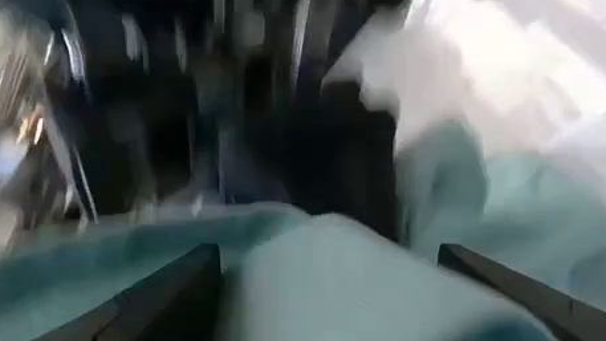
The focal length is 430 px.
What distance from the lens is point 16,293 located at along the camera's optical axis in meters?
0.100

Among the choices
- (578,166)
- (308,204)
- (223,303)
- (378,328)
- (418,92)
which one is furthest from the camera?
(418,92)

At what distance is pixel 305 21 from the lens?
4.92 inches

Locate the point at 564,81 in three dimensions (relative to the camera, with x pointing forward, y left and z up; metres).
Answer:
(0.238, -0.142, 0.048)

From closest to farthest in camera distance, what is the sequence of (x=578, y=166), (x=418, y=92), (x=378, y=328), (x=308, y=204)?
(x=378, y=328) < (x=308, y=204) < (x=578, y=166) < (x=418, y=92)

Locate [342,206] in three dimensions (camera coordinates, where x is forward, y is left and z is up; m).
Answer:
(0.135, -0.012, -0.011)

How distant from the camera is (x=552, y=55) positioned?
0.832ft

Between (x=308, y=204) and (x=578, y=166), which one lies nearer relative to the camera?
(x=308, y=204)

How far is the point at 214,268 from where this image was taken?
0.096m

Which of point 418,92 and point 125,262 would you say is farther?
point 418,92

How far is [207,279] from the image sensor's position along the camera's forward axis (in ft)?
0.297

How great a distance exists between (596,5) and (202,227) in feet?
0.835

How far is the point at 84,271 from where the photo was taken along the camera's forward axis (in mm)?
102

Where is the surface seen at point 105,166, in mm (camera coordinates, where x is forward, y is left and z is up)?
(146, 68, 1)

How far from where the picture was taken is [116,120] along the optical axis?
14.3cm

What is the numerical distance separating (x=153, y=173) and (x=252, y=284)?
77 mm

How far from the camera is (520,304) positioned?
74 millimetres

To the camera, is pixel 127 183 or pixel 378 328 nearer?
pixel 378 328

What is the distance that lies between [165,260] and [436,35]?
32.7 cm

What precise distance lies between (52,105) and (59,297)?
7.1cm

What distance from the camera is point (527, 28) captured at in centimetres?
27.9

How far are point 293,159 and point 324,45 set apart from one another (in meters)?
0.036
